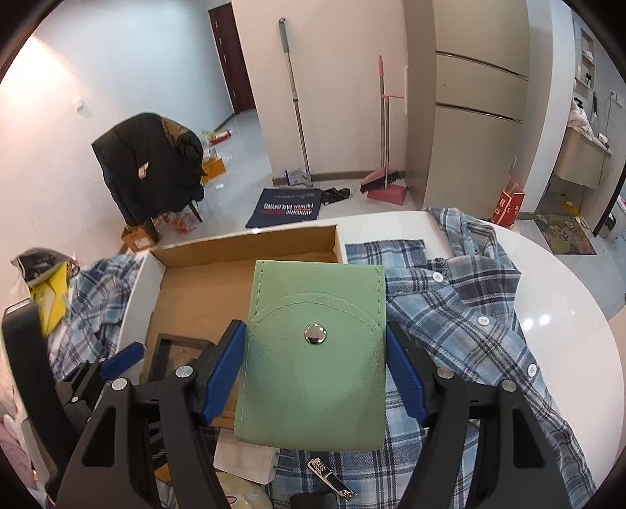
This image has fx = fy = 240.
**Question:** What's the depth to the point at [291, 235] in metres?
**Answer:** 0.25

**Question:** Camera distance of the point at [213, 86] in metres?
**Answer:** 2.70

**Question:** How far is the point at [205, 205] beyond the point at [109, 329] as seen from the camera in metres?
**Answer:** 1.51

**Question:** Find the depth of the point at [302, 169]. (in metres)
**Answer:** 1.60

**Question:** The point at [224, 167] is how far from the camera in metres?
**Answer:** 2.03

